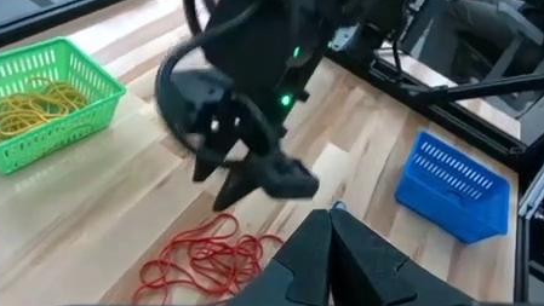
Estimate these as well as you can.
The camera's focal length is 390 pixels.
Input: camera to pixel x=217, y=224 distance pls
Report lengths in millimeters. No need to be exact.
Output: Approximately 440 millimetres
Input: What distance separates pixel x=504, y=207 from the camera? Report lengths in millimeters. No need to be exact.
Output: Approximately 517 millimetres
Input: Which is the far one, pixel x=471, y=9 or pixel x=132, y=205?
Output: Pixel x=471, y=9
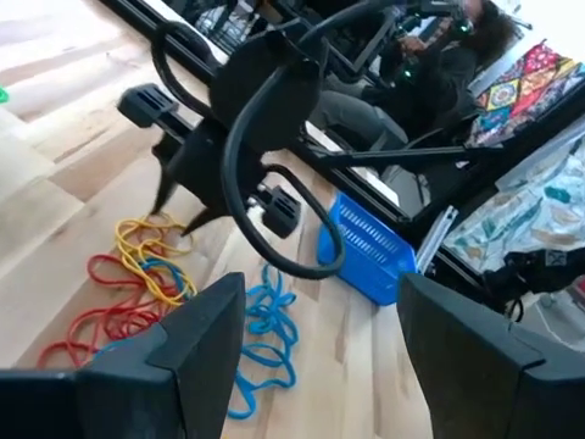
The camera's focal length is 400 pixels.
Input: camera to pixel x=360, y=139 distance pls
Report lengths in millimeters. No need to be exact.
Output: Approximately 2021 millimetres
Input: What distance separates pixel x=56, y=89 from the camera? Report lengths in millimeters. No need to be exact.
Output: Approximately 426 millimetres
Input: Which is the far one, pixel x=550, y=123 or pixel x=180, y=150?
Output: Pixel x=550, y=123
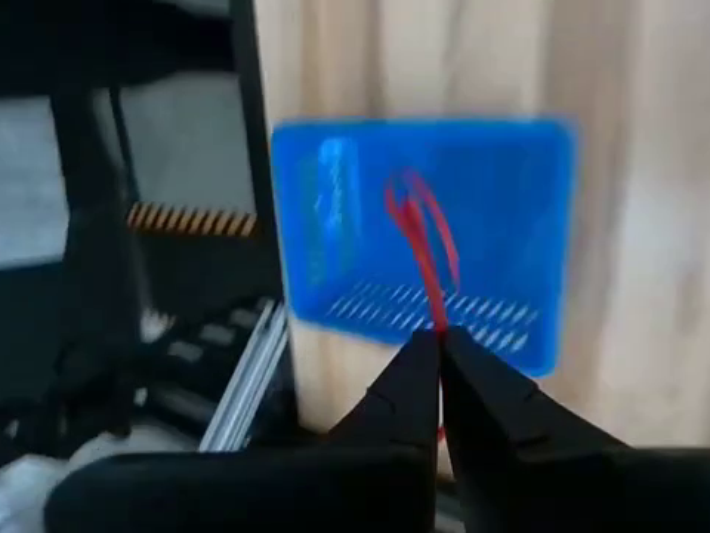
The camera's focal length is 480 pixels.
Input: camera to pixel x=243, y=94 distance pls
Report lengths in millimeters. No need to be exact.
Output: Approximately 334 millimetres
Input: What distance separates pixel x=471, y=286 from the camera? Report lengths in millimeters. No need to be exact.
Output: Approximately 282 millimetres
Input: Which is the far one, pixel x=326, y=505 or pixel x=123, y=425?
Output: Pixel x=123, y=425
